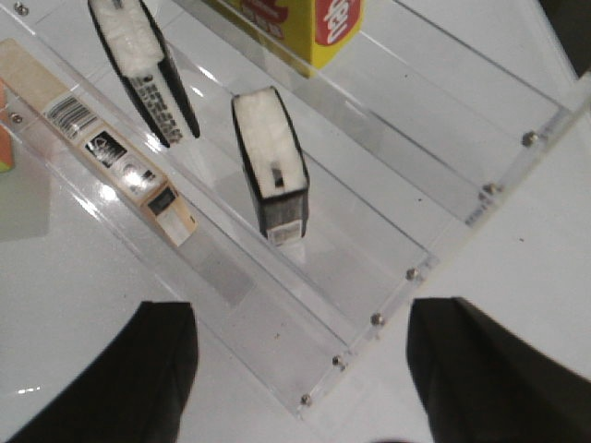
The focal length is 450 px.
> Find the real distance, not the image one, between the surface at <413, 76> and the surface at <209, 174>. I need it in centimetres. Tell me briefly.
Going straight from the surface at <413, 76> to the surface at <209, 174> covers 19.8 centimetres.
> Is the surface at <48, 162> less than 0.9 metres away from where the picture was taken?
yes
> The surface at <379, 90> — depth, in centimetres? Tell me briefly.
The estimated depth of the surface at <379, 90> from the camera is 39.5 centimetres.
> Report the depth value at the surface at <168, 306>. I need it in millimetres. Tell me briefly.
The estimated depth of the surface at <168, 306> from the camera is 107 millimetres.
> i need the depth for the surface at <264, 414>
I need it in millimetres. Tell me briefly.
Looking through the camera, the surface at <264, 414> is about 302 millimetres away.
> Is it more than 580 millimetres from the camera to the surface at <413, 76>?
no
